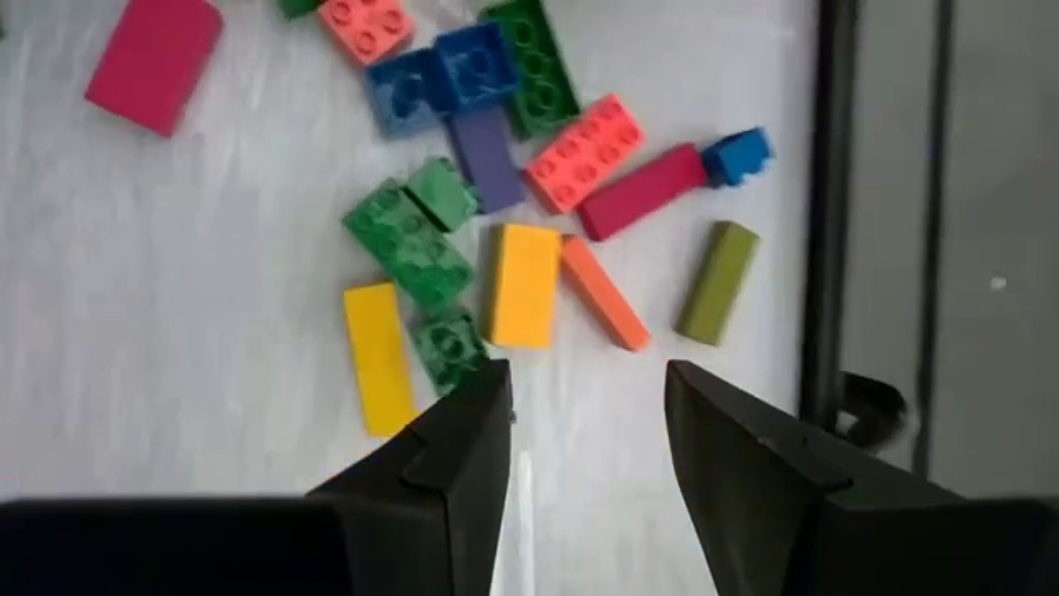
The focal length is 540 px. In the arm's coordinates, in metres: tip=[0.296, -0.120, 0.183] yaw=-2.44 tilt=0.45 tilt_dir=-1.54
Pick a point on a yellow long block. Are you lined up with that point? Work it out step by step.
Yellow long block: pixel (373, 317)
Spot straight below the gripper: (452, 331)
Offset right in the image ≈ -0.037 m
Offset up in the image ≈ 0.007 m
Image right, in the arm's axes = (cos(yaw), sin(yaw)) = (cos(-2.44), sin(-2.44)) = (-0.764, -0.645)
Image up, in the arm's axes = (-sin(yaw), cos(yaw)) = (0.645, -0.764)
Move = offset right × image right + offset up × image up = -0.037 × (-0.764, -0.645) + 0.007 × (0.645, -0.764) = (0.033, 0.019) m
Target = tip + move = (0.296, -0.120) + (0.033, 0.019) = (0.329, -0.101) m
Distance to move = √(0.033² + 0.019²) = 0.038 m
Lined up (within 0.02 m)? 0.038 ≥ 0.02, so no
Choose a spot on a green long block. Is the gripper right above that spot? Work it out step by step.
Green long block: pixel (733, 240)
Spot straight below the gripper: (452, 331)
Offset right in the image ≈ 0.167 m
Offset up in the image ≈ 0.050 m
Image right, in the arm's axes = (cos(yaw), sin(yaw)) = (cos(-2.44), sin(-2.44)) = (-0.764, -0.645)
Image up, in the arm's axes = (-sin(yaw), cos(yaw)) = (0.645, -0.764)
Move = offset right × image right + offset up × image up = 0.167 × (-0.764, -0.645) + 0.050 × (0.645, -0.764) = (-0.095, -0.146) m
Target = tip + move = (0.296, -0.120) + (-0.095, -0.146) = (0.201, -0.266) m
Distance to move = √((-0.095)² + (-0.146)²) = 0.174 m
Lined up (within 0.02 m)? 0.174 ≥ 0.02, so no
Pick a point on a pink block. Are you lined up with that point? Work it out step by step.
Pink block: pixel (167, 32)
Spot straight below the gripper: (452, 331)
Offset right in the image ≈ -0.123 m
Offset up in the image ≈ 0.129 m
Image right, in the arm's axes = (cos(yaw), sin(yaw)) = (cos(-2.44), sin(-2.44)) = (-0.764, -0.645)
Image up, in the arm's axes = (-sin(yaw), cos(yaw)) = (0.645, -0.764)
Move = offset right × image right + offset up × image up = -0.123 × (-0.764, -0.645) + 0.129 × (0.645, -0.764) = (0.177, -0.019) m
Target = tip + move = (0.296, -0.120) + (0.177, -0.019) = (0.473, -0.139) m
Distance to move = √(0.177² + (-0.019)²) = 0.178 m
Lined up (within 0.02 m)? 0.178 ≥ 0.02, so no
